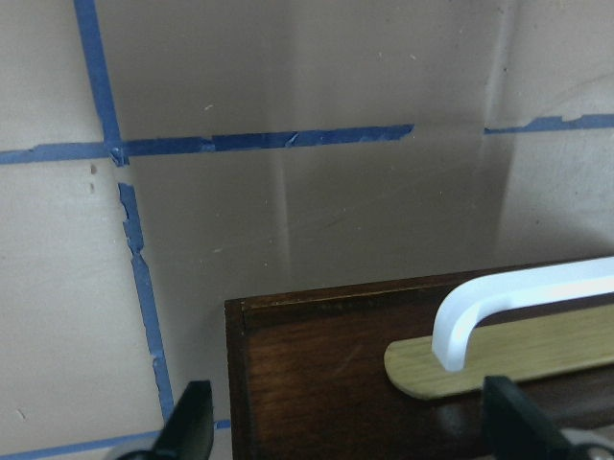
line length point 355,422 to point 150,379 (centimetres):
18.5
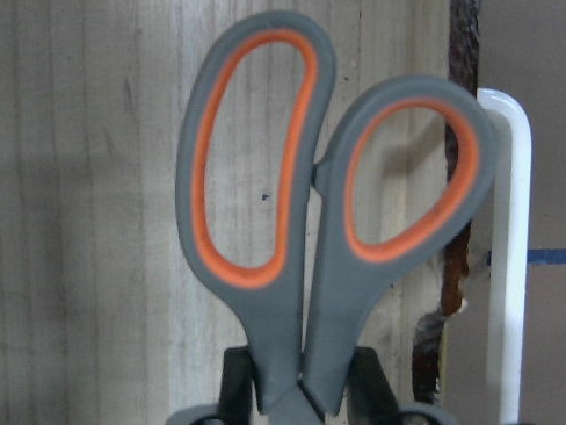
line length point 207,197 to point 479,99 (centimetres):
11.0
